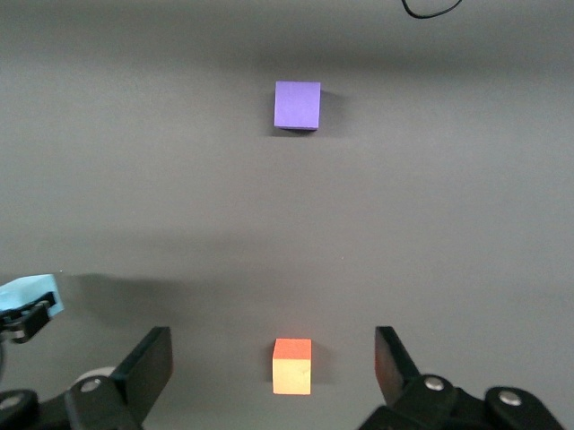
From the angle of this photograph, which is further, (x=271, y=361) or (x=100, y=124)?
(x=271, y=361)

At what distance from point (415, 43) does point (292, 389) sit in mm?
564

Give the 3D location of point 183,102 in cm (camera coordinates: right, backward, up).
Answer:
(-16.6, -54.1, 17.8)

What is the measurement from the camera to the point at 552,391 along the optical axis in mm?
589

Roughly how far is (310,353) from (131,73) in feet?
1.732

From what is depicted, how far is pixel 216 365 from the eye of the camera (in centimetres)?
61.8

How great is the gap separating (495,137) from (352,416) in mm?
529

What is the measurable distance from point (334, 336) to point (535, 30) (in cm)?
55.8

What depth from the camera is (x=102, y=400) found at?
10.1cm

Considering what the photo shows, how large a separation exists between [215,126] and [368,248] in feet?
1.023

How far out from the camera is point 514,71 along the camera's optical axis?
19.92 inches

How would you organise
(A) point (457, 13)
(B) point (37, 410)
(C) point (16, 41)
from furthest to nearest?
(C) point (16, 41)
(A) point (457, 13)
(B) point (37, 410)

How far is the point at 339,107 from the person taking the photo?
52.9 centimetres

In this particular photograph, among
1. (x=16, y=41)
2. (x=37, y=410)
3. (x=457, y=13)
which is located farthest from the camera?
(x=16, y=41)

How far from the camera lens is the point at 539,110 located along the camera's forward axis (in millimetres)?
513

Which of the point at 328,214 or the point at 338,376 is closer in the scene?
the point at 328,214

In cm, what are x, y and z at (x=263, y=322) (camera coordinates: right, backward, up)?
(-4.5, -59.8, -18.2)

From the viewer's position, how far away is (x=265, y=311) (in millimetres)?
594

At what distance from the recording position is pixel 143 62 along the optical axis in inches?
21.03

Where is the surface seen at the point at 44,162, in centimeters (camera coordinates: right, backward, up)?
(-40.7, -57.1, 8.9)

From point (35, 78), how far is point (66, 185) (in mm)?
175

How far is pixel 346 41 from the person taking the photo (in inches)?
20.17
